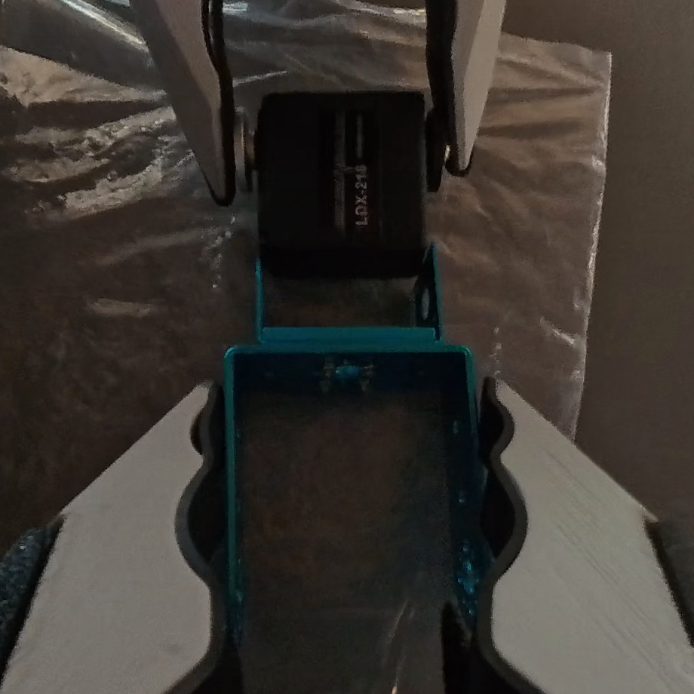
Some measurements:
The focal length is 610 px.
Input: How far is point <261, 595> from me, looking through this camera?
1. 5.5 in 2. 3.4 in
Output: 1
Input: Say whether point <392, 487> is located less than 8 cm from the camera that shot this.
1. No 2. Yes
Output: 1
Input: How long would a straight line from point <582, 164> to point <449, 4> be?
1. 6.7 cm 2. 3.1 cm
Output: 1
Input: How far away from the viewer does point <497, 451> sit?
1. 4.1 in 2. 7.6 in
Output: 1
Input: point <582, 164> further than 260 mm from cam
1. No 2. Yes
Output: 1
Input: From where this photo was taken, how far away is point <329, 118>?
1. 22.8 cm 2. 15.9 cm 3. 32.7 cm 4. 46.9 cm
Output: 2
